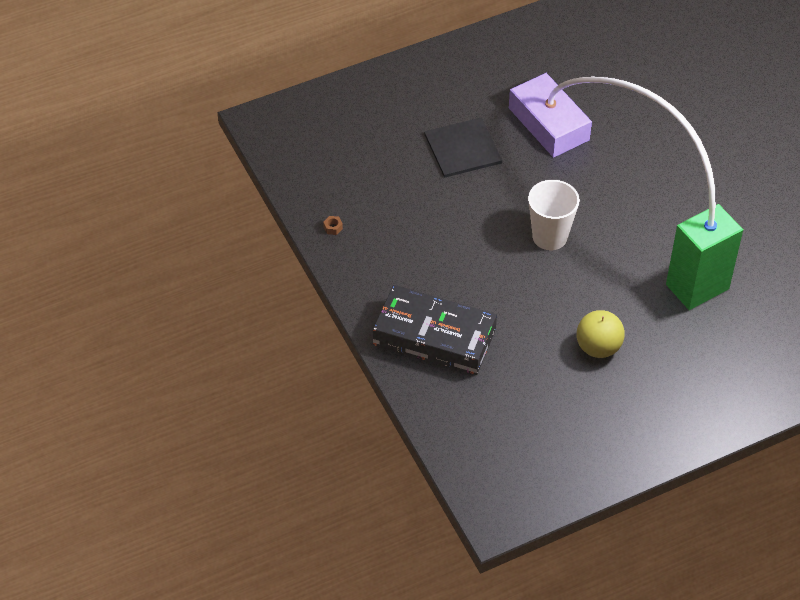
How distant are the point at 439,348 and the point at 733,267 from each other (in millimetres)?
453

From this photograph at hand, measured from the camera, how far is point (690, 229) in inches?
102.68

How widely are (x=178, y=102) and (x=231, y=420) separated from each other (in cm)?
82.5

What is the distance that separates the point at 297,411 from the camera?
3408 millimetres

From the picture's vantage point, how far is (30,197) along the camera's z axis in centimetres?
372.4

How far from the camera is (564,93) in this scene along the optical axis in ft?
9.519

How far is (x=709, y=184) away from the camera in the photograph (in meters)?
2.554

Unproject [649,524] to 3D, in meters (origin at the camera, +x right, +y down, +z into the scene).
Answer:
(0.446, 0.401, 3.262)

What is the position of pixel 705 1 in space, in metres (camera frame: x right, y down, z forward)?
(0.518, -0.506, 3.096)

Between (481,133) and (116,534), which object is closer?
(481,133)

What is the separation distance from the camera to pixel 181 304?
3.559 m

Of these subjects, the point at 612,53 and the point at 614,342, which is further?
the point at 612,53

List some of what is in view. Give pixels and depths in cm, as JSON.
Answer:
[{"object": "box", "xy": [434, 329], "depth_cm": 262.9}, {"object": "nut", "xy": [333, 221], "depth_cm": 279.3}]

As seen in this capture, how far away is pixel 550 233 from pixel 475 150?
23.2 cm

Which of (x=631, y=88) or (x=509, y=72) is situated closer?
(x=631, y=88)

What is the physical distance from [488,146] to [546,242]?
22.2 cm

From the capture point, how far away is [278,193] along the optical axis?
283.6 centimetres

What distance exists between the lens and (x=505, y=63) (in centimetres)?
300.7
